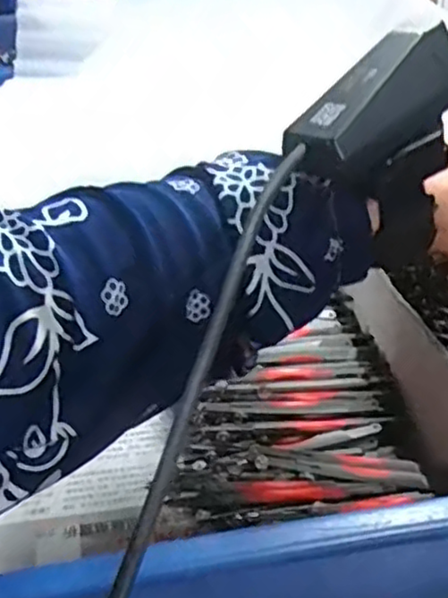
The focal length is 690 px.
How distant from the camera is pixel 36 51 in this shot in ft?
2.489

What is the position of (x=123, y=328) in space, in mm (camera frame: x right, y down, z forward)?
(-36, 11, 243)

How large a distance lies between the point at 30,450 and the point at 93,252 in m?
0.076

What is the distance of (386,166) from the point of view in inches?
10.28

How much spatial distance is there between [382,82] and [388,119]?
13mm

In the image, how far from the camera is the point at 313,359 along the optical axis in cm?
38.4

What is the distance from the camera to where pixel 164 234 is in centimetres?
25.1

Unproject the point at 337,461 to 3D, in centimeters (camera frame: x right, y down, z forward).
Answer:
(5.6, 8.0, 32.8)

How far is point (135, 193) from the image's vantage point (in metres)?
0.258

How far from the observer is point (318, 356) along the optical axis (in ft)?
1.265

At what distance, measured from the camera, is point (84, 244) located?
0.778 feet

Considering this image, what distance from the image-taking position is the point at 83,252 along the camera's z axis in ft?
0.773

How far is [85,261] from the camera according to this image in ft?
0.767

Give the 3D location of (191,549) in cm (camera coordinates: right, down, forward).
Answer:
(-1.2, 9.0, 23.7)
